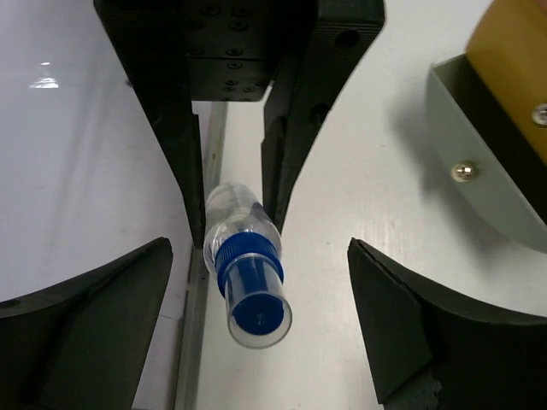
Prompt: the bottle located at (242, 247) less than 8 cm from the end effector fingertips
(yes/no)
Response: yes

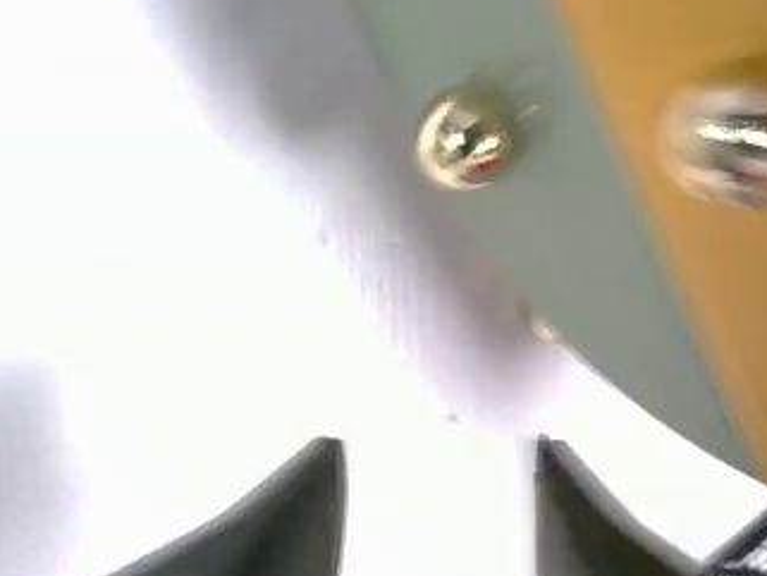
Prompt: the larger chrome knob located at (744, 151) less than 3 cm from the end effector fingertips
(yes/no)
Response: no

